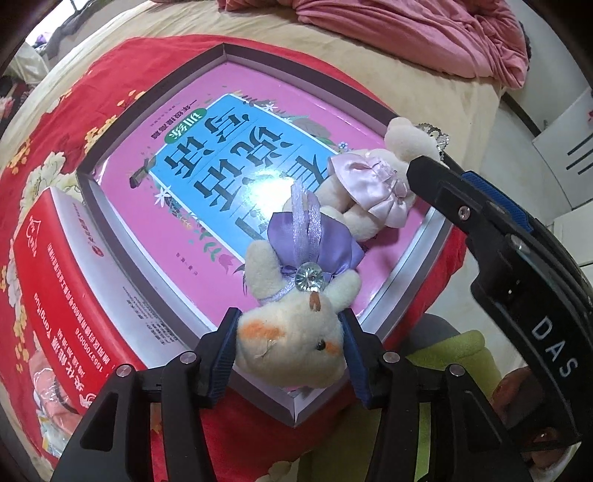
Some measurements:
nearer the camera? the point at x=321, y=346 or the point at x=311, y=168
The point at x=321, y=346

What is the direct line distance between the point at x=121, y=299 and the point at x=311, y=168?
Roughly 15.8 cm

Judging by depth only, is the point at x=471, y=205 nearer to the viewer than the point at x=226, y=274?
Yes

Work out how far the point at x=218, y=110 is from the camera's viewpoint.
Roughly 18.3 cm

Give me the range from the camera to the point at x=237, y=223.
Roughly 16.1 cm

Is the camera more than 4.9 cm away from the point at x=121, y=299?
Yes

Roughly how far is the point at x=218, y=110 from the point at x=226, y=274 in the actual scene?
Roughly 15.8 cm

